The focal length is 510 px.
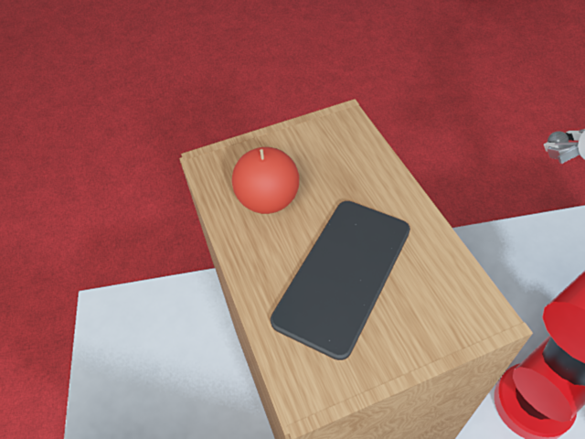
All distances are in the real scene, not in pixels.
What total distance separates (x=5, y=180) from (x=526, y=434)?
81.19 inches

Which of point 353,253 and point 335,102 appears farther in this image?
point 335,102

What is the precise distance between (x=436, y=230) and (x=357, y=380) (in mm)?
164

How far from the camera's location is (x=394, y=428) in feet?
1.559

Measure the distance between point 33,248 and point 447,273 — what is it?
1779mm

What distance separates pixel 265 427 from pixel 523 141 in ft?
5.642

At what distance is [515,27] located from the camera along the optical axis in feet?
8.313

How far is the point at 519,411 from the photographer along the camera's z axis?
2.456ft

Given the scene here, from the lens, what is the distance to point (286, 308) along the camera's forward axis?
0.428 m

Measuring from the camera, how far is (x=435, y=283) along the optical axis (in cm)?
44.4

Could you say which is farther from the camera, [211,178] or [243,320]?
[211,178]

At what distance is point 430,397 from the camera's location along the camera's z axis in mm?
440

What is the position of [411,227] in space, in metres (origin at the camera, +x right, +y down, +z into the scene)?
(0.112, 0.007, 0.482)

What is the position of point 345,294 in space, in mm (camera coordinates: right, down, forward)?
(45, 63, 433)

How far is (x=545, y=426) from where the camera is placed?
28.89 inches

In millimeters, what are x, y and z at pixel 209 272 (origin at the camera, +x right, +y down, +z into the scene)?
(-155, 98, 964)

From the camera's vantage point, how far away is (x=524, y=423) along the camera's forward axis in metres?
0.738

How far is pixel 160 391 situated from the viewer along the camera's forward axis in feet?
2.722

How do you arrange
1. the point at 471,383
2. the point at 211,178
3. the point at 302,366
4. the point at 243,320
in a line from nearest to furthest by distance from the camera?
the point at 302,366 → the point at 243,320 → the point at 471,383 → the point at 211,178

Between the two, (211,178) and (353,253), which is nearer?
(353,253)

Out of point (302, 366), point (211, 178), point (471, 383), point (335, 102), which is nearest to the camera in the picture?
point (302, 366)

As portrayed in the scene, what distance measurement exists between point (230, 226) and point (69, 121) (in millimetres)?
2067

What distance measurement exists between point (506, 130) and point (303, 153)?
1805 mm
